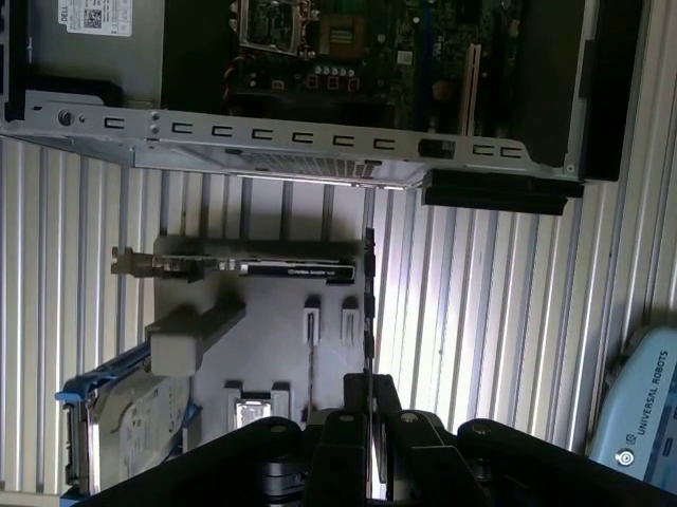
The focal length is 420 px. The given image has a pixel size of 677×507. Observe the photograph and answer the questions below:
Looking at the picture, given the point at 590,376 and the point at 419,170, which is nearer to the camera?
the point at 419,170

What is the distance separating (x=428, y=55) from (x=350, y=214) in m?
0.159

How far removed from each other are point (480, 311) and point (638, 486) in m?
0.333

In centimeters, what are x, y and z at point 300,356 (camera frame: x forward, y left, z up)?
(40.3, 3.7, -9.5)

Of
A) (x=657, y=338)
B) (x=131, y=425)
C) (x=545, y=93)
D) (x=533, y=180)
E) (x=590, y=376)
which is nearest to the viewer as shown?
(x=533, y=180)

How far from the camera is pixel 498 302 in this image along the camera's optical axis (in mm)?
405

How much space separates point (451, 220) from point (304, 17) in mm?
226

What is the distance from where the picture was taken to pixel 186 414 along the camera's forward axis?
1.292 ft

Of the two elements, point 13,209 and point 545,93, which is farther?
point 13,209

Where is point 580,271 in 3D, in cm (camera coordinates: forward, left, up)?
(40.3, -23.4, -1.4)

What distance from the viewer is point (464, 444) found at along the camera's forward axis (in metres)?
0.108

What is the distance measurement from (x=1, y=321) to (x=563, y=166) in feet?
1.662

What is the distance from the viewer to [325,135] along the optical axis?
224 mm

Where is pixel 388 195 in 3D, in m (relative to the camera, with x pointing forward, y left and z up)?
(0.393, -0.046, 0.058)

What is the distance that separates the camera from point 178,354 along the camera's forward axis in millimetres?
265

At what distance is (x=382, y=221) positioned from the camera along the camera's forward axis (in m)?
0.395

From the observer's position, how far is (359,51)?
37.2 cm

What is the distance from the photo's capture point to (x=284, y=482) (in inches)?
4.09

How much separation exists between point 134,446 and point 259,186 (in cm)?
23.8

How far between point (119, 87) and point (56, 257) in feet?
0.802

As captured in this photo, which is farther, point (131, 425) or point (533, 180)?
point (131, 425)

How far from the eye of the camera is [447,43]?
370 millimetres

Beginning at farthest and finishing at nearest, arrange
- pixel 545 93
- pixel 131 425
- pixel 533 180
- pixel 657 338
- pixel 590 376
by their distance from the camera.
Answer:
pixel 590 376 → pixel 657 338 → pixel 131 425 → pixel 545 93 → pixel 533 180
